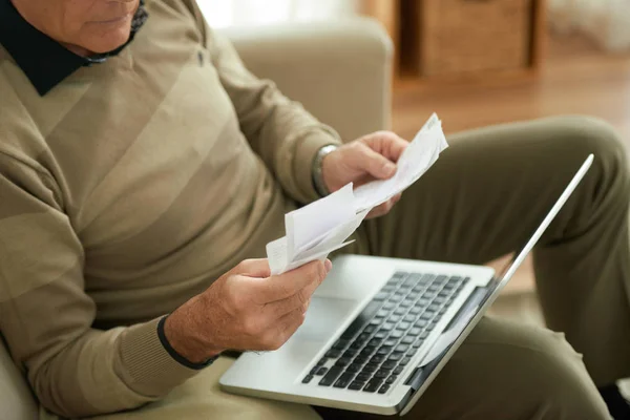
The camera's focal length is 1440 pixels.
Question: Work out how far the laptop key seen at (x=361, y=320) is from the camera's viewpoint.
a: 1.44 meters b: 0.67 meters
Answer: a

